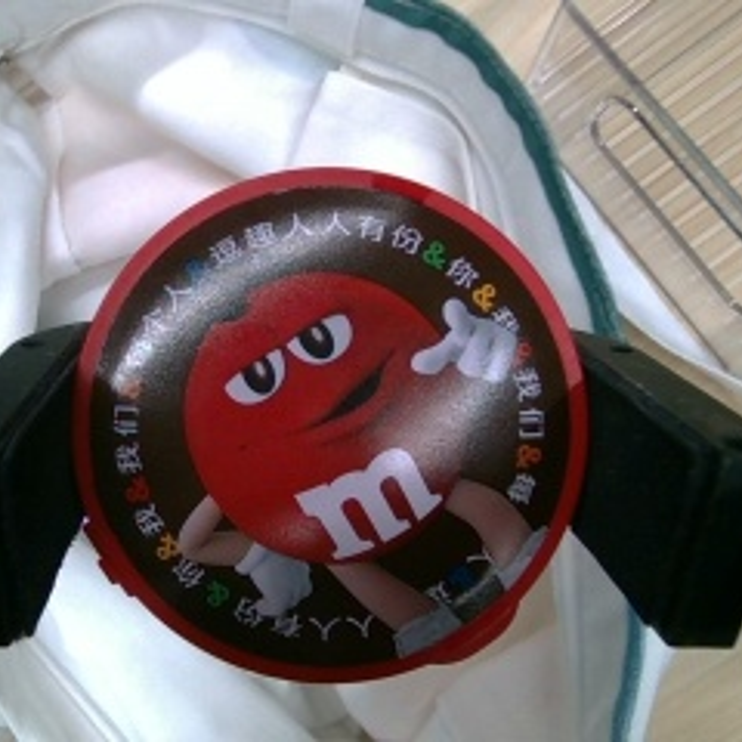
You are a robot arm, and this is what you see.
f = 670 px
Edge to edge, the round red candy tin located at (332, 394) spans 5.7 centimetres.
